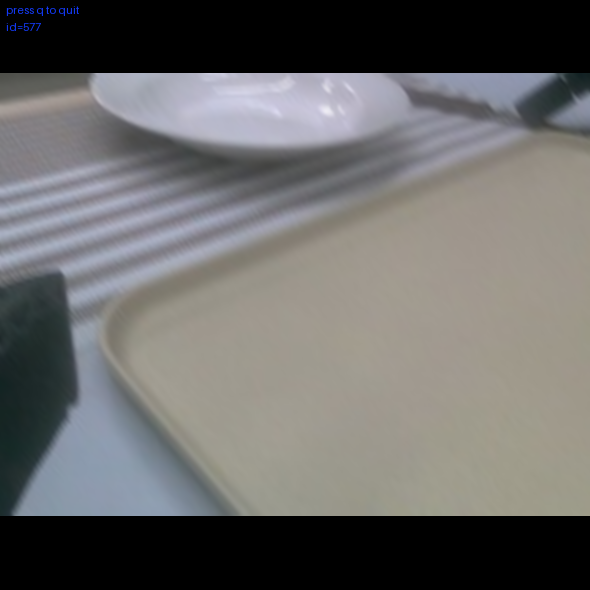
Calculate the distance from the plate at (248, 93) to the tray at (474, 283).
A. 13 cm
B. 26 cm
B.
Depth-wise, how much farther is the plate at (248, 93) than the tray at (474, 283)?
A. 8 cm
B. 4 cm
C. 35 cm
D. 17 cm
D.
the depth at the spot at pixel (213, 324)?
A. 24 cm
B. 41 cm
A.
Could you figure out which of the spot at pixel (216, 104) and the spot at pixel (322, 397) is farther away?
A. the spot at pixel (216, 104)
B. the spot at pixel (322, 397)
A.
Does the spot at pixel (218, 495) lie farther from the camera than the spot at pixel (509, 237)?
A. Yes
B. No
B.
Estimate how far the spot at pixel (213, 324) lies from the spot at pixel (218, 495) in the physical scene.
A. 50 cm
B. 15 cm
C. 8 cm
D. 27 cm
C.
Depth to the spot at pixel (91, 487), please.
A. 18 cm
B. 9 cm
A.
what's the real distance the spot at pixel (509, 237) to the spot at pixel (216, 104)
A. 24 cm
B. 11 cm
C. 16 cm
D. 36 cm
A.
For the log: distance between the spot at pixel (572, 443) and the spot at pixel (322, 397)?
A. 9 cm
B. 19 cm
A.
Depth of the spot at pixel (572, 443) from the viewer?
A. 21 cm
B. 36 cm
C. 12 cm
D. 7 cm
A.
